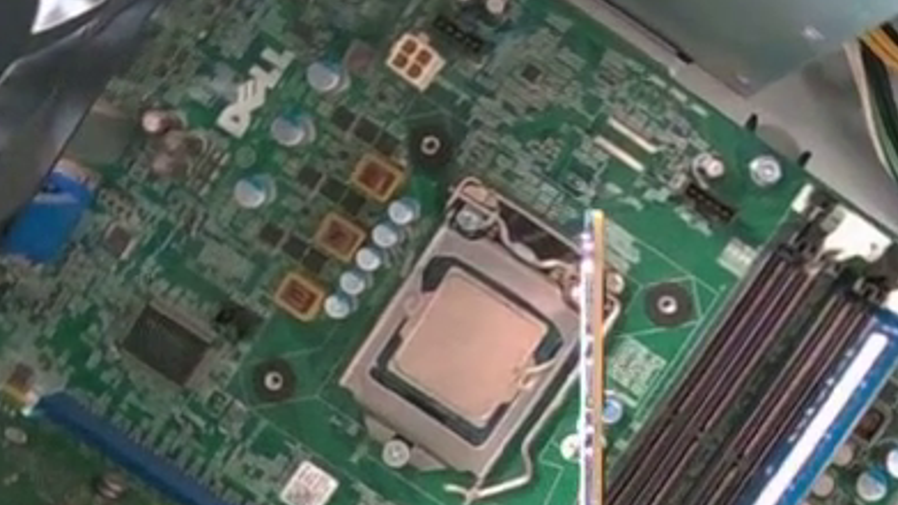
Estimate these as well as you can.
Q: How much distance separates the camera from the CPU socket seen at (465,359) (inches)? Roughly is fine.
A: 9 inches from the camera.
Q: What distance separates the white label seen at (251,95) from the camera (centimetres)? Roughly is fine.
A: That's 24 centimetres.
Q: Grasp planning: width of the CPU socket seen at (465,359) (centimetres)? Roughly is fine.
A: Roughly 5 centimetres.
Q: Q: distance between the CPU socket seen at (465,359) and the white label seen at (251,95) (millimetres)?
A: Around 89 millimetres.
